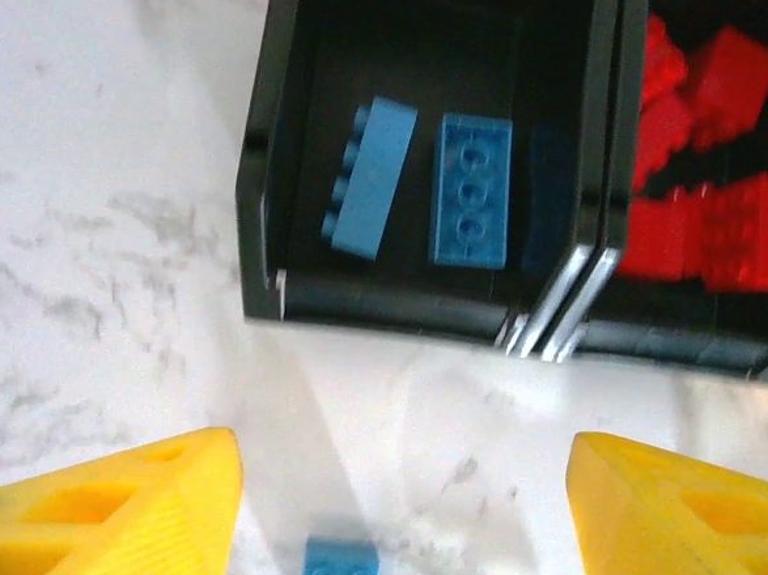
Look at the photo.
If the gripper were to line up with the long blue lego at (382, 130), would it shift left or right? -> Left.
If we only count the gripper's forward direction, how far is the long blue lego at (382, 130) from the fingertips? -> 6.0 inches.
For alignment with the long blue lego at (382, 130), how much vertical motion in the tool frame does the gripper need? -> Up 1.1 inches.
